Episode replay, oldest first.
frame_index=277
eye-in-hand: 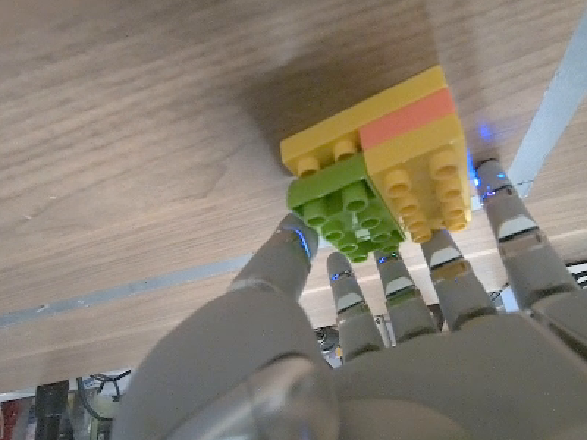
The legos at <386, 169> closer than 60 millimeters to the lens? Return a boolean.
False

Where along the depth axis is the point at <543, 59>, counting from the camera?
Around 109 millimeters.

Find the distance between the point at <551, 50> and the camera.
Around 106 millimeters.

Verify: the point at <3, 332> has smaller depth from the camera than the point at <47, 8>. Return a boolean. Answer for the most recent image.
False

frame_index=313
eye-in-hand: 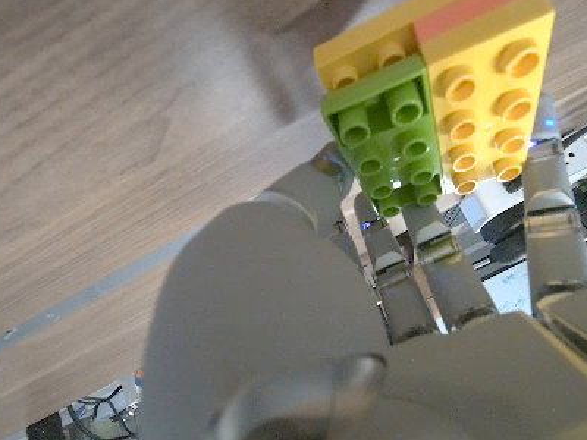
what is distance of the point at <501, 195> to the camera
Around 366 millimeters.

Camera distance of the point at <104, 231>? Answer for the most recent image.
Around 191 millimeters.

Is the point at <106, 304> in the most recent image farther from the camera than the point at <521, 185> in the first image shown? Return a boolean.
True

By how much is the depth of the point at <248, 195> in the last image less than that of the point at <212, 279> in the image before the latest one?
37 millimeters.

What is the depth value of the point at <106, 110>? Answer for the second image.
Around 131 millimeters.

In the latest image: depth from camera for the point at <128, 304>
Around 288 millimeters.

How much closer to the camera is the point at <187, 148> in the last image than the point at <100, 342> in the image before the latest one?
211 millimeters.

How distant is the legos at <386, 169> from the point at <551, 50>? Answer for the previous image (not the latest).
Around 74 millimeters.

